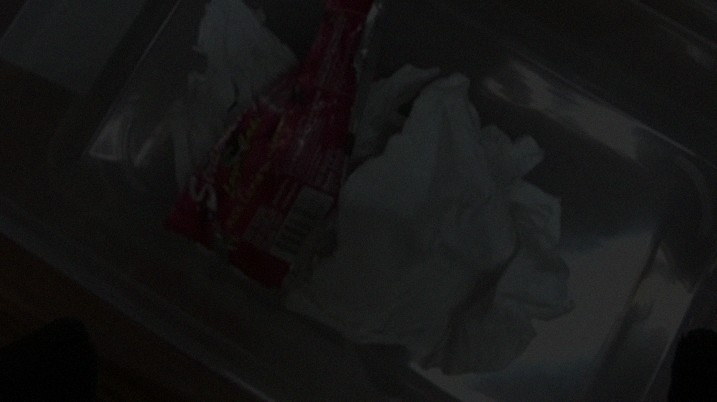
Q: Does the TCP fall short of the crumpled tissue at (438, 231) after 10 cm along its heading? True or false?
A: True
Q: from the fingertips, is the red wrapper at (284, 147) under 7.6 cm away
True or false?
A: False
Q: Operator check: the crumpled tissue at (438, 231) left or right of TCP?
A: Right.
